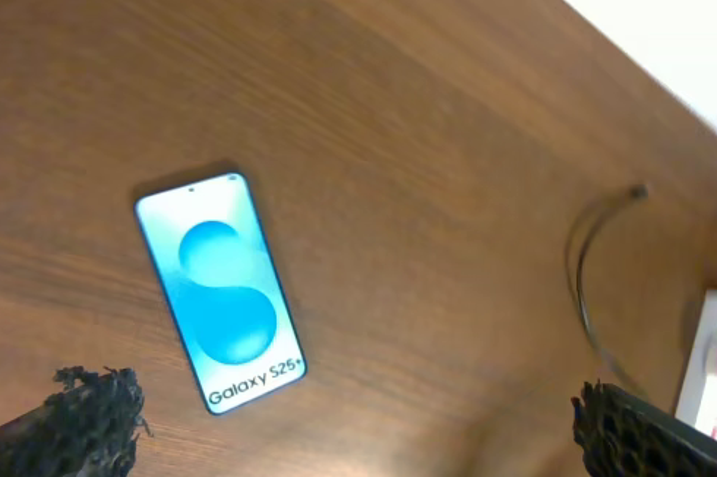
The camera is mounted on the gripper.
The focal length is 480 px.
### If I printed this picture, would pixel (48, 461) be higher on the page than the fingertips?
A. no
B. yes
A. no

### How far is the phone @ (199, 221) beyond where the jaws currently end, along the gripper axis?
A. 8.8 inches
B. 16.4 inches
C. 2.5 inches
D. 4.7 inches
A. 8.8 inches

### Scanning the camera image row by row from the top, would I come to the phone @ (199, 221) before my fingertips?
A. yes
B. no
A. yes

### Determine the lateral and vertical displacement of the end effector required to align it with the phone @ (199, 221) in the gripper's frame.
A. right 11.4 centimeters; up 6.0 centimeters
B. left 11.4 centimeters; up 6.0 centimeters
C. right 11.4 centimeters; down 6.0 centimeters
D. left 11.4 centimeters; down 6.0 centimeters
D. left 11.4 centimeters; down 6.0 centimeters

